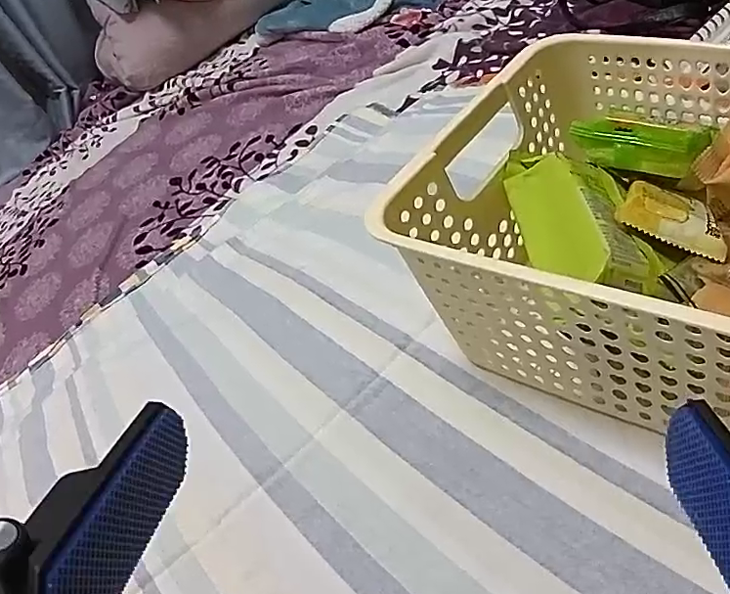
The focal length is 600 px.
Query: Determine whether the surface at (x=233, y=407) is located at a distance greater than 53 cm from the camera.
A) No
B) Yes
Result: A) No
Query: What's the distance to the surface at (x=194, y=522) from the camera position?
A) 6.9 cm
B) 32.4 cm
C) 15.0 cm
Result: B) 32.4 cm
Query: Camera distance of the surface at (x=258, y=128)?
A) 175.3 cm
B) 333.4 cm
C) 634.4 cm
D) 92.1 cm
Result: D) 92.1 cm
Query: How far is the surface at (x=558, y=396) from me, looking through this camera?
A) 42.9 cm
B) 96.2 cm
C) 28.7 cm
D) 64.3 cm
Result: C) 28.7 cm
Query: What distance is there between the surface at (x=258, y=128) and the surface at (x=233, y=407)?
A) 36.7 cm
B) 64.2 cm
C) 12.0 cm
D) 21.0 cm
Result: B) 64.2 cm
